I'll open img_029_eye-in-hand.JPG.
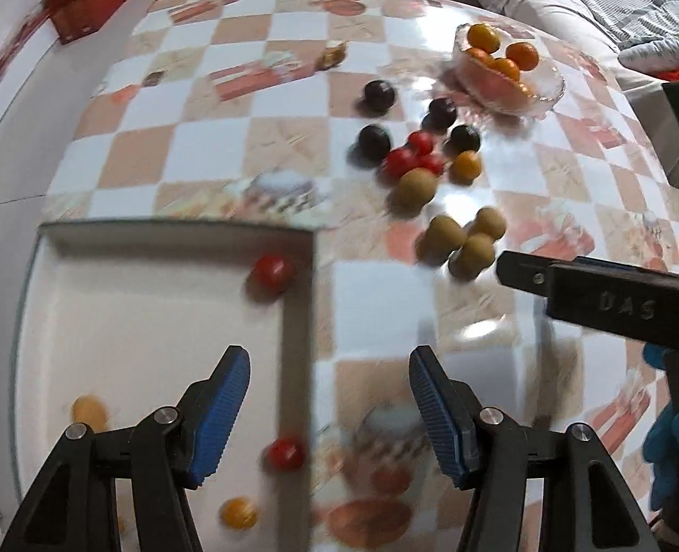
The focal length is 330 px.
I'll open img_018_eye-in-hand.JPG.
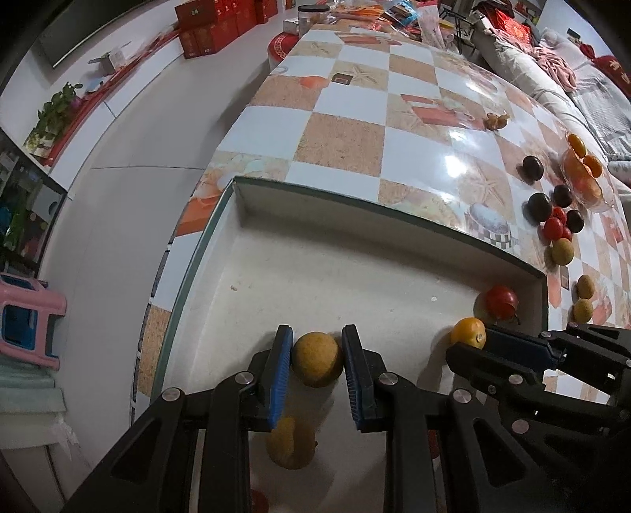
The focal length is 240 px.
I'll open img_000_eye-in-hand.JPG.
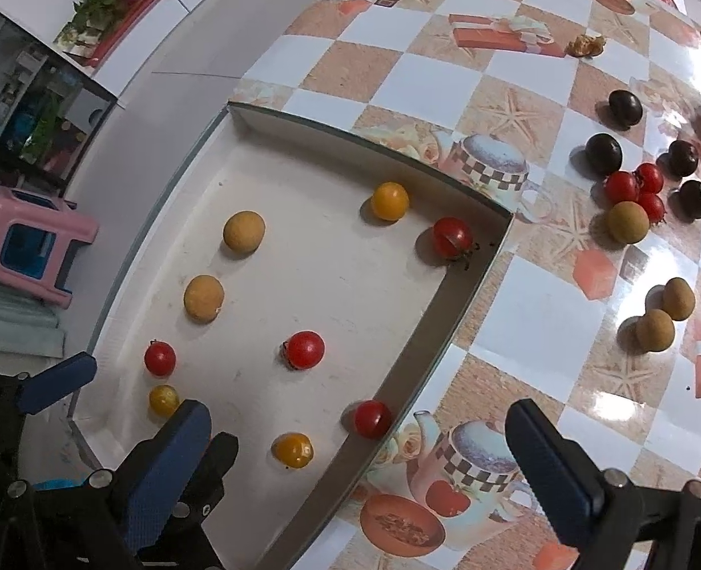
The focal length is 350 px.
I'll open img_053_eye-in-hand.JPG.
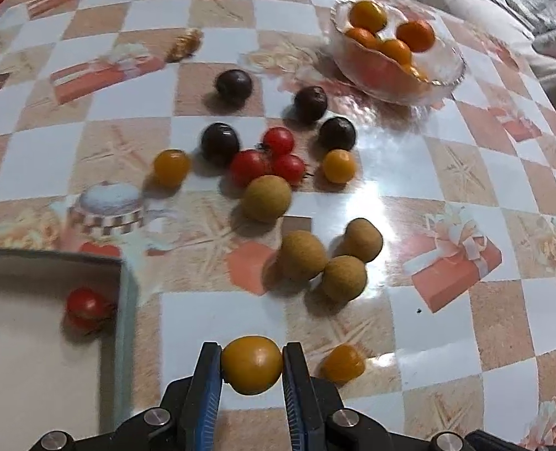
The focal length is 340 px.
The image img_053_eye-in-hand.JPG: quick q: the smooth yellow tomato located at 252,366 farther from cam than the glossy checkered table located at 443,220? no
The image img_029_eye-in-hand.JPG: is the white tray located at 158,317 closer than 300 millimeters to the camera yes
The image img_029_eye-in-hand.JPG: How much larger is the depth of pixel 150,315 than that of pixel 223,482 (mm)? about 28 millimeters
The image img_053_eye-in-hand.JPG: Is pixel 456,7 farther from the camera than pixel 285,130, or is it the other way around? pixel 456,7
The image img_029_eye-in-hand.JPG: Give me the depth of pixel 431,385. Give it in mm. about 86 millimeters
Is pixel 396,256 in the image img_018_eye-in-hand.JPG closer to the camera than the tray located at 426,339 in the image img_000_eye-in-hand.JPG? yes
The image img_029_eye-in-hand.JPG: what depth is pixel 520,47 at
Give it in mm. about 243 millimeters
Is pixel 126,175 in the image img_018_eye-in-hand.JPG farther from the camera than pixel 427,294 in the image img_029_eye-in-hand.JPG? yes
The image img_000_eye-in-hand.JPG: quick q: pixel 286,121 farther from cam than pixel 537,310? yes
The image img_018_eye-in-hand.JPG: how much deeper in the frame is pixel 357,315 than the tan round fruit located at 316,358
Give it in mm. about 31 millimeters
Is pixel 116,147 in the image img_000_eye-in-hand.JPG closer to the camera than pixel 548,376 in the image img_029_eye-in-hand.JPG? no
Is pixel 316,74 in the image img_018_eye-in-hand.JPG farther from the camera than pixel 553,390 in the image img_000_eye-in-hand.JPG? yes
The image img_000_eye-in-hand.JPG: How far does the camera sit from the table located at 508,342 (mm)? about 179 millimeters
